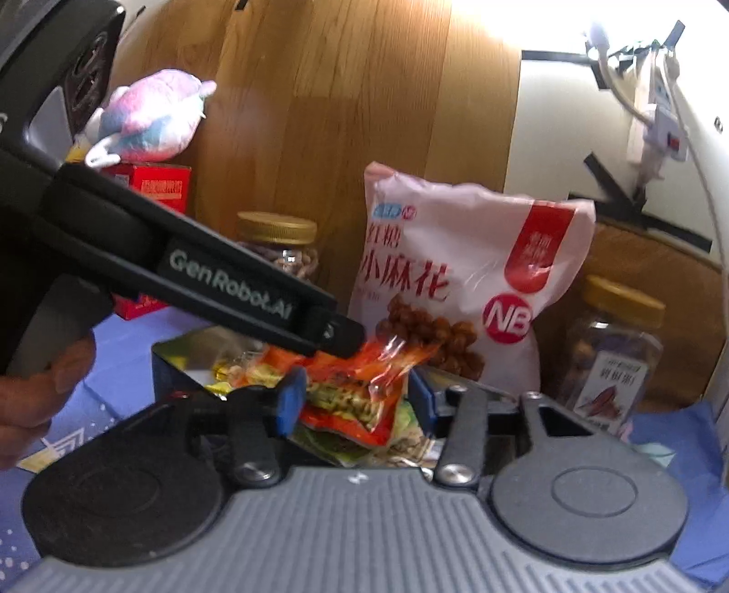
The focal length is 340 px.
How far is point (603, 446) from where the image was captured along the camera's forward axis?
0.052 meters

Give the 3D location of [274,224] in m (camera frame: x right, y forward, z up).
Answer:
(-0.080, 0.324, 0.068)

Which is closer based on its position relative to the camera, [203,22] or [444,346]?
[444,346]

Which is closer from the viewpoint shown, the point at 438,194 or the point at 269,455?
the point at 269,455

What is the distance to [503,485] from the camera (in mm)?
47

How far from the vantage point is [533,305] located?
10.26 inches

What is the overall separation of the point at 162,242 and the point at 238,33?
50.4 centimetres

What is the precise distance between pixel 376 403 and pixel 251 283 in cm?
8.6

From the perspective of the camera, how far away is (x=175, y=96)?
1.087 feet

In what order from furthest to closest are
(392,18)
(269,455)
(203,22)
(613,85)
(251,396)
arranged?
(203,22), (392,18), (613,85), (251,396), (269,455)

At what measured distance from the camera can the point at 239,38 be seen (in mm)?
377

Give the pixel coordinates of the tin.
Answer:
[182,351]

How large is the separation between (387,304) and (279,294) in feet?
0.769

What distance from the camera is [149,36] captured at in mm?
415

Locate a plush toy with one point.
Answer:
(146, 114)

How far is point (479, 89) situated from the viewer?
0.310 m

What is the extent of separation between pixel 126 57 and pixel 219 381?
27.74 inches

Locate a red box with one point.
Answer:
[151,192]

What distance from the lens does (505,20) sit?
27.7cm

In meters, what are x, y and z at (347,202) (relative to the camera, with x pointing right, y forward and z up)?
(-0.009, 0.383, 0.104)
